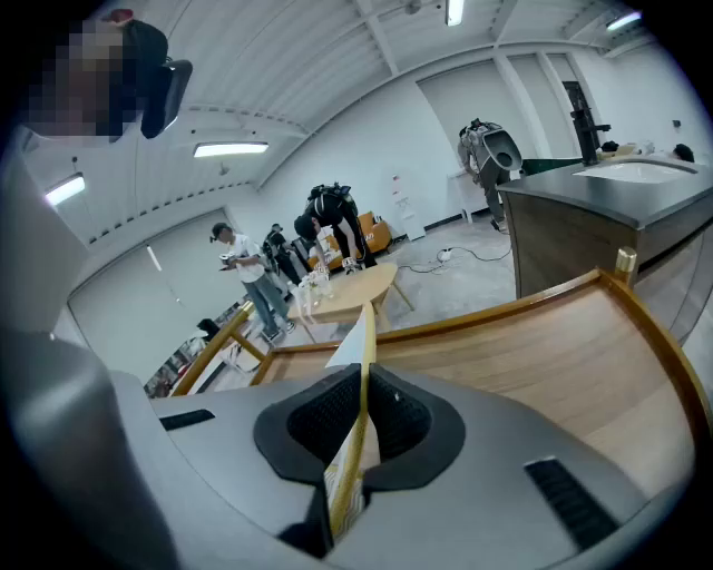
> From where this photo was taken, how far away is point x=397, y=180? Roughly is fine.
About 239 centimetres.
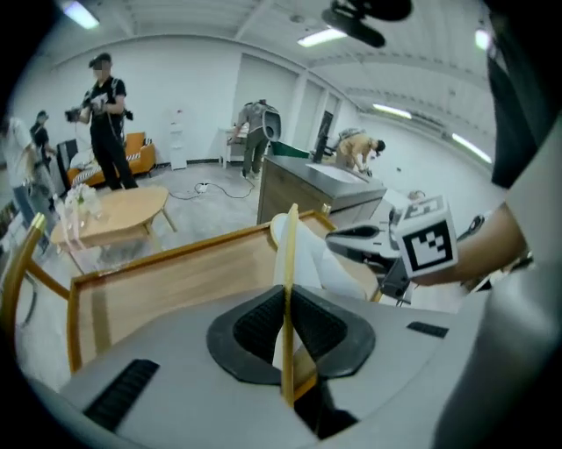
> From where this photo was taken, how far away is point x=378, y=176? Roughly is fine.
About 407 centimetres.
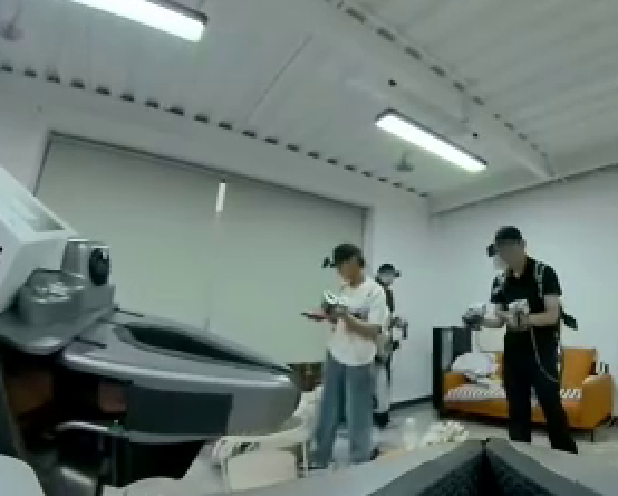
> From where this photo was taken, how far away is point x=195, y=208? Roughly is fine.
About 366 centimetres.
